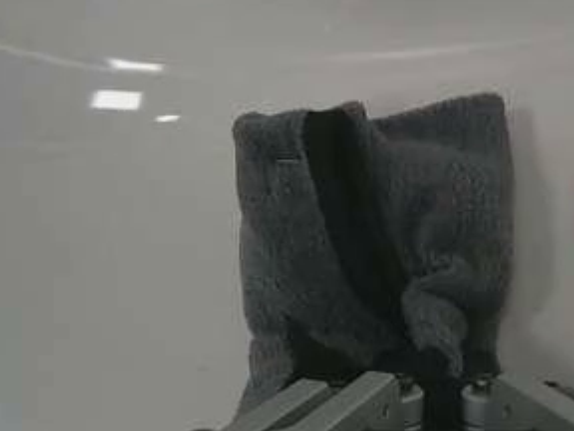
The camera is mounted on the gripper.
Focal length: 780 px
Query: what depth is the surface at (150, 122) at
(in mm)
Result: It's 297 millimeters away.
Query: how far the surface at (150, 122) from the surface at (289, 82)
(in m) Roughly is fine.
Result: Looks like 0.06 meters.
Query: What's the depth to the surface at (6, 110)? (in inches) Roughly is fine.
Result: I'd estimate 12 inches.
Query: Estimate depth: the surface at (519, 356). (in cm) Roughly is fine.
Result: It's 22 centimeters away.
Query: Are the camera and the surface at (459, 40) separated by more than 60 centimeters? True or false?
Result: False
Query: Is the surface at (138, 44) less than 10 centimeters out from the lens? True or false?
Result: False
